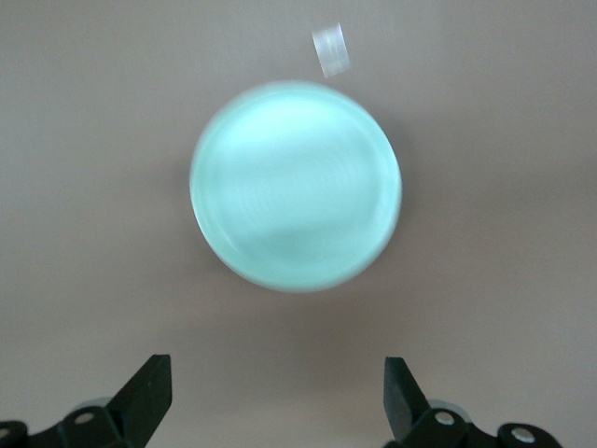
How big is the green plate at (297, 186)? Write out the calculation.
True size ≈ 18.5 cm
Edges: (190, 186), (400, 186)
Size in pixels = 400 - 190 = 210 px
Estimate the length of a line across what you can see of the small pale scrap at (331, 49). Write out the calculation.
True size ≈ 2.3 cm
Edges: (317, 54), (345, 46)
Size in pixels = √((345 - 317)² + (54 - 46)²) = 29 px
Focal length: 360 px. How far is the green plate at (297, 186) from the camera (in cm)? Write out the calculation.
Depth = focal length · true size / size in pixels = 360 · 18.5 / 210 = 31.7 cm
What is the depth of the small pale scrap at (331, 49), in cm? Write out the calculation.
Depth = focal length · true size / size in pixels = 360 · 2.3 / 29 = 28.6 cm
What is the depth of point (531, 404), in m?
0.402
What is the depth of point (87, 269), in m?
0.351
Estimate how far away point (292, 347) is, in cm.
38.0
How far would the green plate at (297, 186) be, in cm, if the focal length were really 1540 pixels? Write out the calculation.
Depth = focal length · true size / size in pixels = 1540 · 18.5 / 210 = 135.7 cm
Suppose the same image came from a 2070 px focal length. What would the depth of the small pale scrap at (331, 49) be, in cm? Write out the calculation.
Depth = focal length · true size / size in pixels = 2070 · 2.3 / 29 = 164.2 cm
